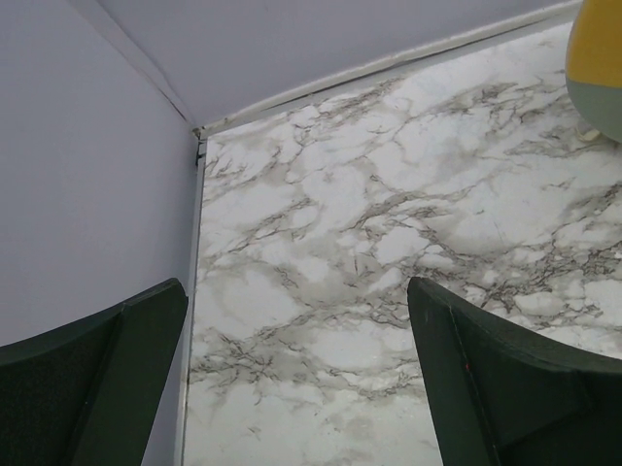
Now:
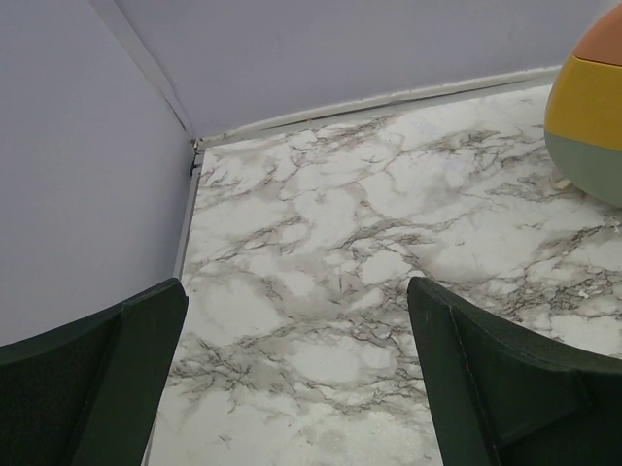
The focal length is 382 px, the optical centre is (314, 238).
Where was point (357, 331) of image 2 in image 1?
[376, 314]
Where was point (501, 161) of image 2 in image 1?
[520, 116]
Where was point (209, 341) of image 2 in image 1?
[230, 334]
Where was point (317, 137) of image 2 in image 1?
[319, 112]
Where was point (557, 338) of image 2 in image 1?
[592, 307]
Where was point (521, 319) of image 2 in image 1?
[551, 289]
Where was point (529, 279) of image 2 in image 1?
[557, 244]
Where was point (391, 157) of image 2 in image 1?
[399, 125]
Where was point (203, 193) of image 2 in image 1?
[210, 184]
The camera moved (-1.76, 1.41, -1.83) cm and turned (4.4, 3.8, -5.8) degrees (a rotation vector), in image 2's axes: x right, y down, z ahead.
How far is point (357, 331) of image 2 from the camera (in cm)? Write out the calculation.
Same point in image 1: (376, 314)
Lens distortion: small
With the camera's turn undone = (376, 314) rotated by (-4.4, -3.8, 5.8) degrees = (342, 349)
Parallax in y = 349 - 331 = 18 px
Pixels from centre = 349 - 238 = 111 px
Depth = (focal length * move down - pixels from centre * move ahead) / parallax = (382 * 1.41 - 111 * (-1.83)) / 18 = (538.62 - (-203.13)) / 18 = 741.75 / 18 = 41.2 cm
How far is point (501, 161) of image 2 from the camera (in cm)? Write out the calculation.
Same point in image 1: (520, 116)
Lens distortion: small
With the camera's turn undone = (520, 116) rotated by (-4.4, -3.8, 5.8) degrees = (494, 170)
Parallax in y = 170 - 161 = 9 px, too small to triangulate
Depth by eye: about 47.7 cm
